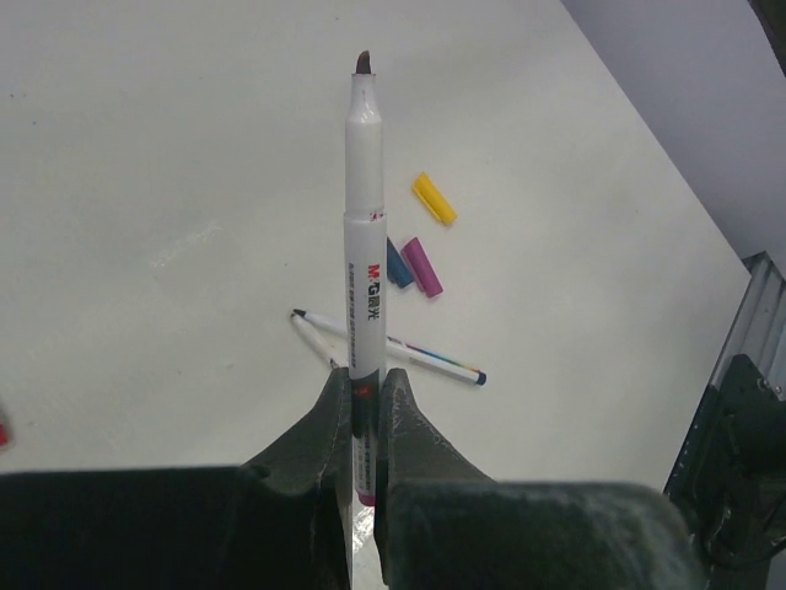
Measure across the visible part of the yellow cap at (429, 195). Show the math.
Real size ≈ 4.0 cm
Endpoints: (416, 179), (451, 222)
Apparent size = √((451 − 416)² + (222 − 179)²) = 55 px
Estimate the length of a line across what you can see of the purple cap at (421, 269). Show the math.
Real size ≈ 3.9 cm
Endpoints: (408, 242), (434, 295)
Apparent size = √((434 − 408)² + (295 − 242)²) = 59 px
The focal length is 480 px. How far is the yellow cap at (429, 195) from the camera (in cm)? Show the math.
Distance = focal length × real size ÷ apparent size = 480 × 4.0 ÷ 55 = 34.9 cm
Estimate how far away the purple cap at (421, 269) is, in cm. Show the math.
Distance = focal length × real size ÷ apparent size = 480 × 3.9 ÷ 59 = 31.7 cm
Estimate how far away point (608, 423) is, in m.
0.376
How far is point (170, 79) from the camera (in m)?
0.279
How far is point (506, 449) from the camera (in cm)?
31.8
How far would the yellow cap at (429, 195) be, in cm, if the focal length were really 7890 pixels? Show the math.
Distance = focal length × real size ÷ apparent size = 7890 × 4.0 ÷ 55 = 573.8 cm
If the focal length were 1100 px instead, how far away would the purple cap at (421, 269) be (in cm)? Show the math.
Distance = focal length × real size ÷ apparent size = 1100 × 3.9 ÷ 59 = 72.7 cm
